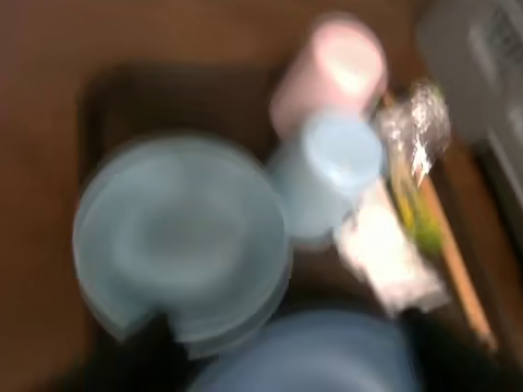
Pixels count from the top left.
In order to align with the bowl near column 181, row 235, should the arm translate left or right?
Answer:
left
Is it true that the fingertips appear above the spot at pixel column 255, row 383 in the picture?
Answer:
yes
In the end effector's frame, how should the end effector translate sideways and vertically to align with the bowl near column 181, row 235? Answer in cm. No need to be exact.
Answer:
8 to the left, then 6 down
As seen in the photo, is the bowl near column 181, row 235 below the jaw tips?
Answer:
no
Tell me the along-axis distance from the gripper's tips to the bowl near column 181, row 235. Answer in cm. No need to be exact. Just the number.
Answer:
14
